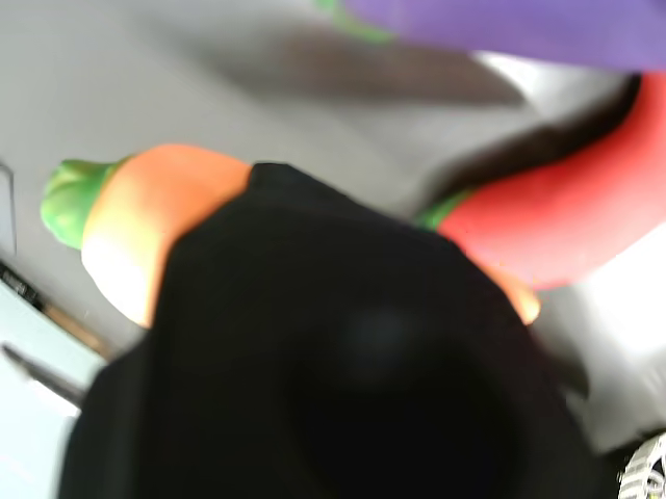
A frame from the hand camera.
Looking at the spot at (575, 226) and the spot at (30, 56), the one further back is the spot at (30, 56).
Comparing the spot at (476, 135) with the spot at (524, 69), the object at greater depth is the spot at (476, 135).
Of the spot at (114, 103) and the spot at (419, 135), the camera is closer to the spot at (419, 135).
Relative to the camera, the spot at (658, 312) sits at a depth of 172 mm.
The vector from the spot at (30, 56) to the spot at (524, 69) has a length of 213 mm.
